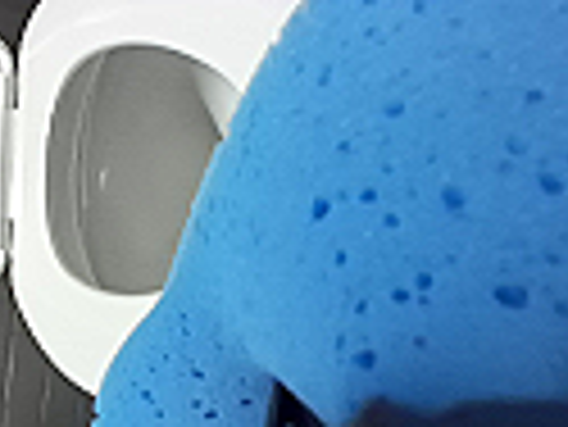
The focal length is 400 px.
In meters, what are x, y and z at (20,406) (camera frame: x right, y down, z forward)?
(-0.563, 0.414, 0.798)

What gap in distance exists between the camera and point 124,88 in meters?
0.45

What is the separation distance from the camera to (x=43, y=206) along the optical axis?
407mm

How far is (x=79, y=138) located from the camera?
1.446ft

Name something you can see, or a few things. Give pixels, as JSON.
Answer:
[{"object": "sponge", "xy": [429, 206]}]

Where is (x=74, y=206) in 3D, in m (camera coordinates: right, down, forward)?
(-0.246, -0.008, 0.448)

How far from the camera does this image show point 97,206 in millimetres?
472

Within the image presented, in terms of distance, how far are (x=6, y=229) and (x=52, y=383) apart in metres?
0.58

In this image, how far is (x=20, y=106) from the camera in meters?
0.42

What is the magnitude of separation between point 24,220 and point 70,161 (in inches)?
3.27

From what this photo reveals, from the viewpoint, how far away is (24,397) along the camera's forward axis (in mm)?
803

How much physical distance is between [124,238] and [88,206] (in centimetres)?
5.9

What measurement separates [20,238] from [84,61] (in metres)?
0.21

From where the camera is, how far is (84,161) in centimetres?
45.5

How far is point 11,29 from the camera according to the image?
660 millimetres
